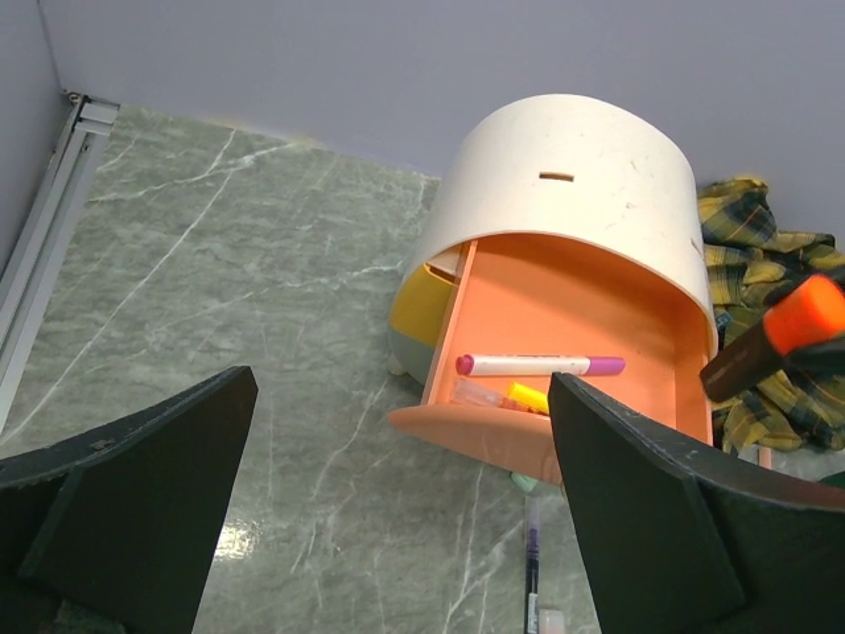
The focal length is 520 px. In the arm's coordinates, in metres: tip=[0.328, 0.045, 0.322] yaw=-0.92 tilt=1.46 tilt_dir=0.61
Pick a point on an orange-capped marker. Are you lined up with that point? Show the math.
Orange-capped marker: at (808, 317)
Where the gripper would land if it went straight down: (276, 547)
Error right in the image ≈ 0.181 m
Error up in the image ≈ 0.058 m
Image right, in the arm's axes = (cos(yaw), sin(yaw)) = (cos(-0.92), sin(-0.92)) = (0.606, -0.796)
Image up, in the arm's axes = (-sin(yaw), cos(yaw)) = (0.796, 0.606)
Move = error right × image right + error up × image up = 0.181 × (0.606, -0.796) + 0.058 × (0.796, 0.606) = (0.156, -0.109) m
Target = tip + move = (0.328, 0.045) + (0.156, -0.109) = (0.484, -0.064) m
Length of the move = √(0.156² + (-0.109)²) = 0.190 m
Lined up (within 0.02 m)? 0.190 ≥ 0.02, so no
